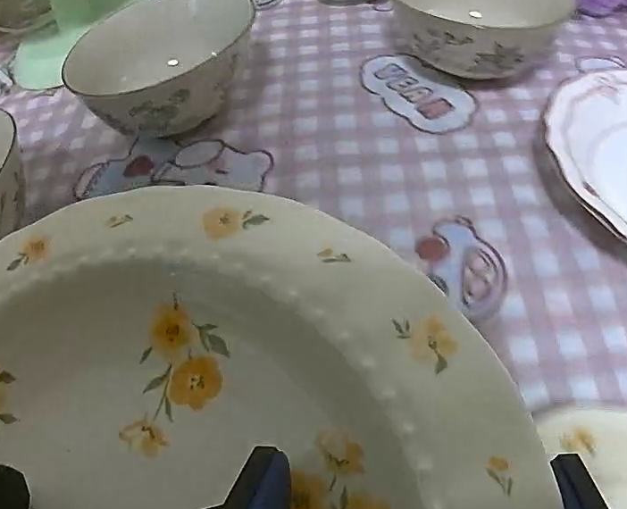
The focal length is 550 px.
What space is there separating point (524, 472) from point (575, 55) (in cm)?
38.6

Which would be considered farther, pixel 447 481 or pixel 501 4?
pixel 501 4

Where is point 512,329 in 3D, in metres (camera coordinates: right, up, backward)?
(0.093, -0.034, -0.245)

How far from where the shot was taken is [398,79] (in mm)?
372

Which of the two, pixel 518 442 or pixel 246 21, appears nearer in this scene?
pixel 518 442

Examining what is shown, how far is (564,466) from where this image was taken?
9.2 cm

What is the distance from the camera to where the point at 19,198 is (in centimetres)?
28.9

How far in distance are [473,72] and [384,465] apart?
0.288 m

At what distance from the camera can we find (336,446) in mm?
115

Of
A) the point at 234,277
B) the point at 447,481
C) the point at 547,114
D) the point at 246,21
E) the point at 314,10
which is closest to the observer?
the point at 447,481

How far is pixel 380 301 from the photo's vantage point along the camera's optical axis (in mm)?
118

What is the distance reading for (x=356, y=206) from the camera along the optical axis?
302 mm

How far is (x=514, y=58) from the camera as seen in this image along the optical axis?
307mm

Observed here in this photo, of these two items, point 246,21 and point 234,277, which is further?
point 246,21

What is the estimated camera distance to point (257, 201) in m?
0.142

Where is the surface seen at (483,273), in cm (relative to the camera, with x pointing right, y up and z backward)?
(8.5, -0.9, -26.6)

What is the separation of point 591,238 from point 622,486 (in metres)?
0.142

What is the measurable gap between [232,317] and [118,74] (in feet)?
0.924

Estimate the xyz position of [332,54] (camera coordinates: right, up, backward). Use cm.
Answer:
(1.0, 15.2, -39.9)

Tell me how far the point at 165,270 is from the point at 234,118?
246 mm

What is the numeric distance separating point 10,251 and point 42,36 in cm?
41.9

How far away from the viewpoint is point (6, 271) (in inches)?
5.73

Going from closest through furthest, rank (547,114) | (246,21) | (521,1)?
(547,114) → (246,21) → (521,1)
